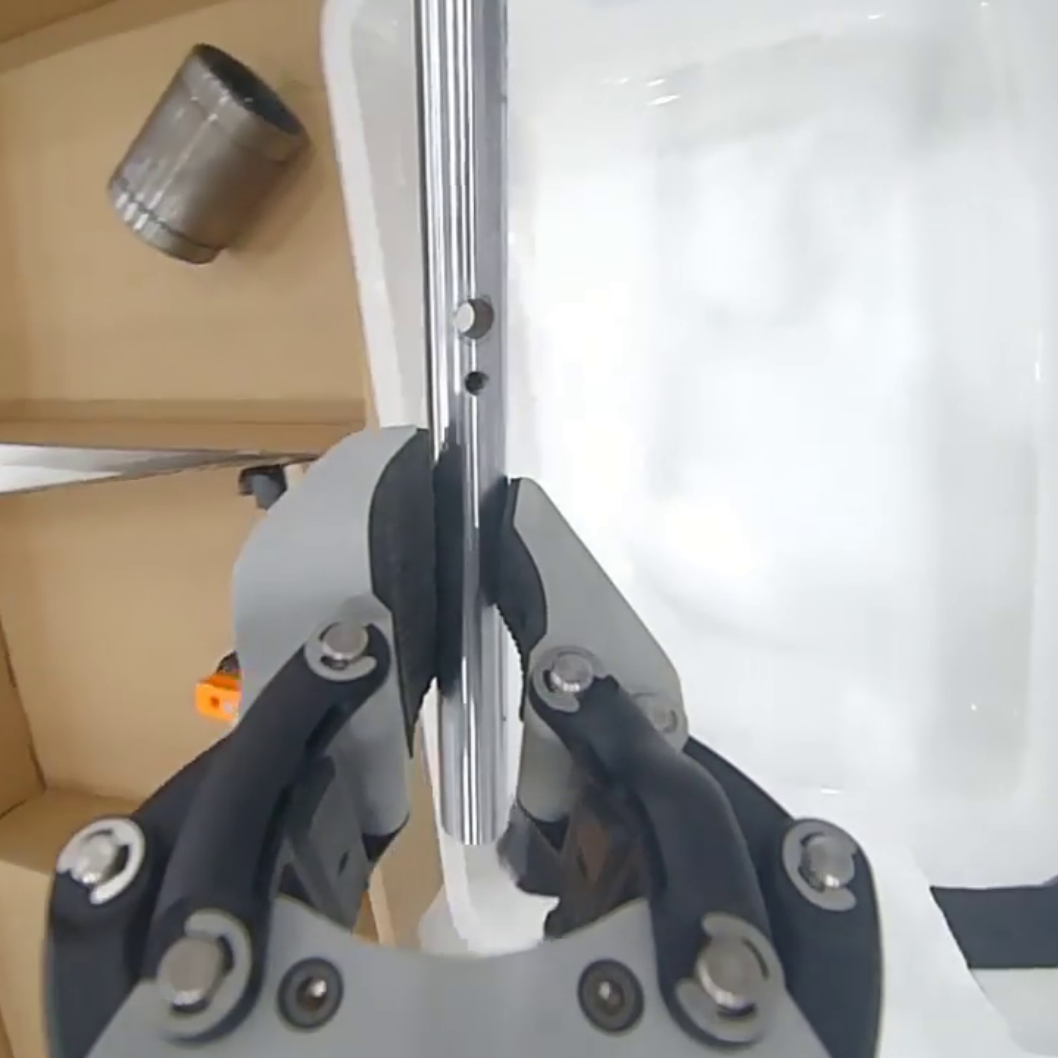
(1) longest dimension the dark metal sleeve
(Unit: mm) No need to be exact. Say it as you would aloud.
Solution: eighty-three millimetres
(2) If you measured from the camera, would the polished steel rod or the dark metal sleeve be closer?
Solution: the polished steel rod
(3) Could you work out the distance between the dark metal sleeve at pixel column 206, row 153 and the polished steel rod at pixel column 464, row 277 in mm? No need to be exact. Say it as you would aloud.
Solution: two hundred two millimetres
